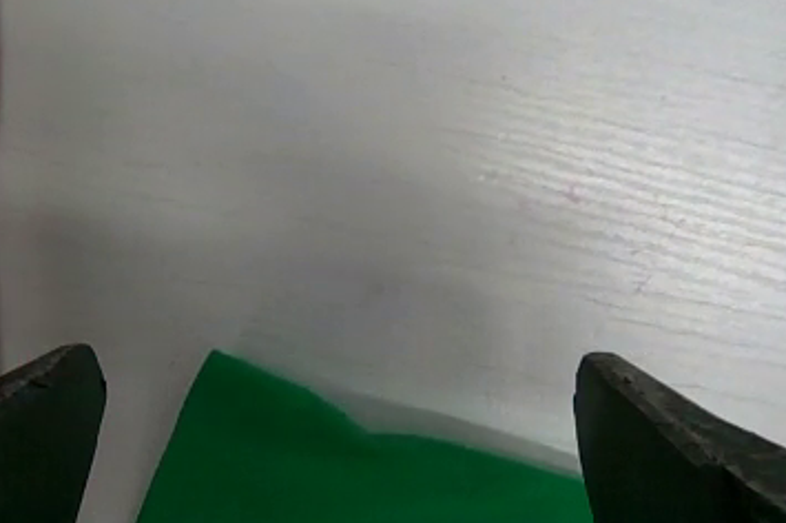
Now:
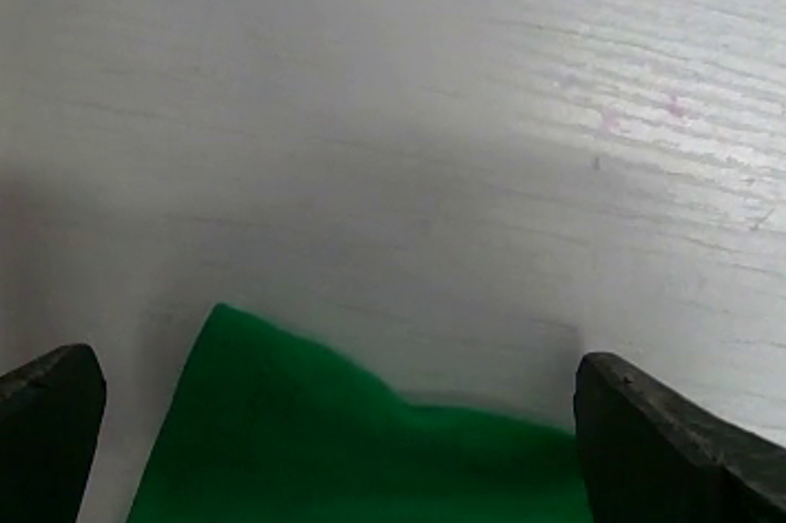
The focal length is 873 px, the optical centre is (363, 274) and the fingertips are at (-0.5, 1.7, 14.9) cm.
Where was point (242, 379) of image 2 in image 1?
[232, 412]
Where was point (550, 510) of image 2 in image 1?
out of view
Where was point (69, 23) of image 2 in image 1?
[96, 126]
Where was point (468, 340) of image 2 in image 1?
[417, 381]
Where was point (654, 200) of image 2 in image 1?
[560, 268]
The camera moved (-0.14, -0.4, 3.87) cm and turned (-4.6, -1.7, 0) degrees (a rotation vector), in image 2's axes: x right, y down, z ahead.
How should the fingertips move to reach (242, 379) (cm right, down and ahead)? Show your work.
In image 1: (232, 412)
Lens distortion: small
With the camera's turn undone = (232, 412) rotated by (4.6, 1.7, 0) degrees = (259, 341)
Parallax in y = 341 - 379 = -38 px
Pixels from centre = 341 - 274 = 67 px
Depth = (focal length * move down - pixels from centre * move ahead) / parallax = (873 * (-0.4) - 67 * 3.87) / (-38) = (-349.2 - 259.29) / (-38) = -608.49 / (-38) = 16.0 cm
Right of the camera = (x - centre x) * depth / focal length = (242 - 363) * 16.0 / 873 = -2.2 cm
Down from the camera = (y - centre y) * depth / focal length = (379 - 274) * 16.0 / 873 = 1.9 cm
Offset = (right, down, depth) - fingertips = (-2.2, 1.9, 16.0) - (-0.5, 1.7, 14.9) = (-1.7, 0.2, 1.1) cm
If I closed now, would that point be between the fingertips? yes
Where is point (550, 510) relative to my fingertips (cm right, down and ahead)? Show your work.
In image 1: out of view, so can't triangulate
Depth by eye ~ 16.0 cm
Right of the camera = (x - centre x) * depth / focal length = (550 - 363) * 16.0 / 873 = 3.4 cm
Down from the camera = (y - centre y) * depth / focal length = (510 - 274) * 16.0 / 873 = 4.3 cm
Offset = (right, down, depth) - fingertips = (3.4, 4.3, 16.0) - (-0.5, 1.7, 14.9) = (3.9, 2.6, 1.1) cm
If I closed now, would that point be between the fingertips? no
